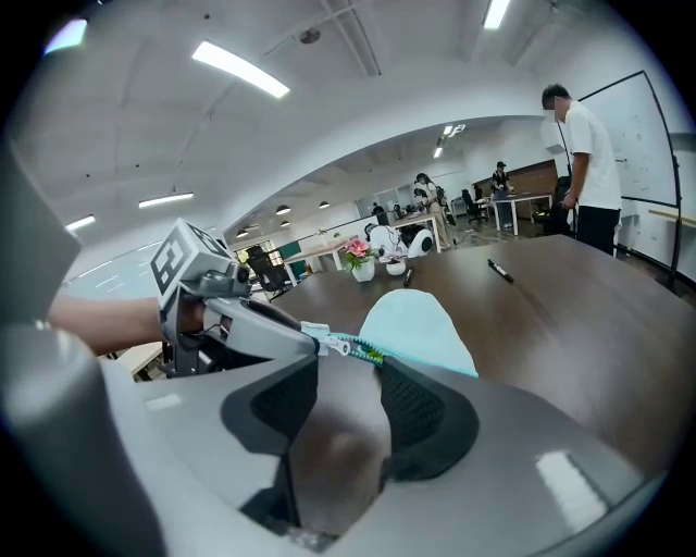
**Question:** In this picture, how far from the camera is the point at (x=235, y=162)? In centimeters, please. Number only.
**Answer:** 287.0

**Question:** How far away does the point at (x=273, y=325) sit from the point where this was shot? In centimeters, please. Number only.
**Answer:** 12.2

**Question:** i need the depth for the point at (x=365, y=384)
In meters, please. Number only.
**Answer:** 0.199

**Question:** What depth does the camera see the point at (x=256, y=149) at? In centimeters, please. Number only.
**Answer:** 265.4

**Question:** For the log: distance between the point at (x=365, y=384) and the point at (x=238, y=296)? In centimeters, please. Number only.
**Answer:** 19.4

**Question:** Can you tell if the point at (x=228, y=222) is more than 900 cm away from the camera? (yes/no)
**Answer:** no

